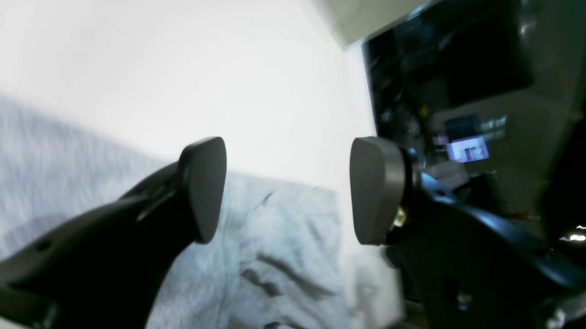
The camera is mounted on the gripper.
| camera range to the spot at pixel <260, 317> | 24.3 cm |
